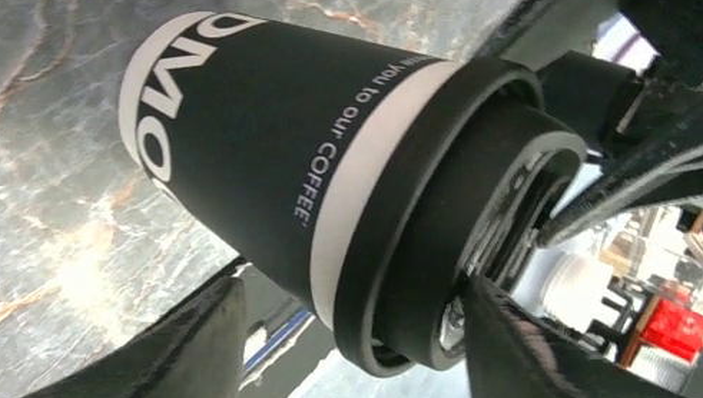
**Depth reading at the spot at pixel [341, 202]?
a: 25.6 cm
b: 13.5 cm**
b

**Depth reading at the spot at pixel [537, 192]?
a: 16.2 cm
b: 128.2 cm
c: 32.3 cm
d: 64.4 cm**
a

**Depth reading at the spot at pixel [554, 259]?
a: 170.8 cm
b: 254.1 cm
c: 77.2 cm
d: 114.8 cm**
c

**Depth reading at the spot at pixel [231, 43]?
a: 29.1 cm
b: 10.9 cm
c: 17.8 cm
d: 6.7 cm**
c

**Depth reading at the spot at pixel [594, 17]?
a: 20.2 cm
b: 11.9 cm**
a

